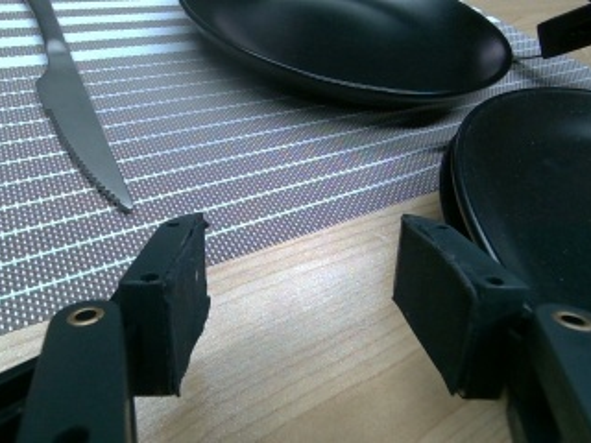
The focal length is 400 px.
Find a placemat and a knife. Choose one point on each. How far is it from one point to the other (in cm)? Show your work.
Placemat: pixel (239, 152), depth ≈ 18.3 cm
Knife: pixel (61, 91), depth ≈ 19.1 cm
Difference in the image plane ≈ 9.1 cm
Depth difference = 19.1 − 18.3 = 0.8 cm
Straight-line distance = √(difference in the image plane² + depth difference²) = √(9.1² + 0.8²) = 9.1 cm
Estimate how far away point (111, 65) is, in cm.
21.6
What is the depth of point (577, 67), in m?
0.32
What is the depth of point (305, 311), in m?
0.13
